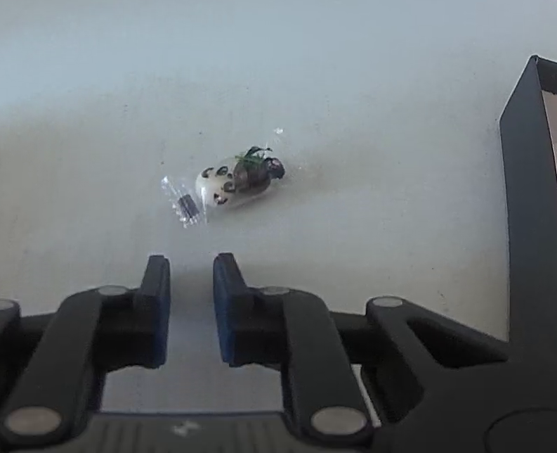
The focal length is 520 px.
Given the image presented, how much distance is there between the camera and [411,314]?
9.1cm

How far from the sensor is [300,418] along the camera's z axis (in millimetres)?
63

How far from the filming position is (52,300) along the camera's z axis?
163mm

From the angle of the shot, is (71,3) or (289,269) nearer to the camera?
(289,269)

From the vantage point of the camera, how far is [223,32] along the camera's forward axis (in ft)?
0.80

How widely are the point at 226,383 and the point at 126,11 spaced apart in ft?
0.63

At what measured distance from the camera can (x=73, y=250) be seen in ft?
0.57

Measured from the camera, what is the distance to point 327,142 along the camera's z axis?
0.700ft

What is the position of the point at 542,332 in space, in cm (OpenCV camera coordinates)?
(8.4, 3.6, 14.9)

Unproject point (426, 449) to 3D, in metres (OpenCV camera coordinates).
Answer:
(0.018, 0.027, 0.056)

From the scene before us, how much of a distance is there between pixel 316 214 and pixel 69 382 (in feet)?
0.46

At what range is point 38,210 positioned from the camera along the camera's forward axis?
0.18m

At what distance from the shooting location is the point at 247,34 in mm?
244

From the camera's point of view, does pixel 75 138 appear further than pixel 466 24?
No

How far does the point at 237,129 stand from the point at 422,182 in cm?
8.0

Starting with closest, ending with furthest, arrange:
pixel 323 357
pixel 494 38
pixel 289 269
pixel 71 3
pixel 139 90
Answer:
pixel 323 357 → pixel 289 269 → pixel 139 90 → pixel 71 3 → pixel 494 38

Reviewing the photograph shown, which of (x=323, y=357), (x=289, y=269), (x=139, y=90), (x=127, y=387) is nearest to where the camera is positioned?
(x=323, y=357)

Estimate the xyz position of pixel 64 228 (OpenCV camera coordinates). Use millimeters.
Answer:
(-76, 2, 177)

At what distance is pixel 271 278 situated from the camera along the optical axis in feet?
0.59

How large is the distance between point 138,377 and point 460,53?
0.22 metres

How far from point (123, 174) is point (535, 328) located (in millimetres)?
159

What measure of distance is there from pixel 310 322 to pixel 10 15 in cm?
24.2

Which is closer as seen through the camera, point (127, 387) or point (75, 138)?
point (127, 387)
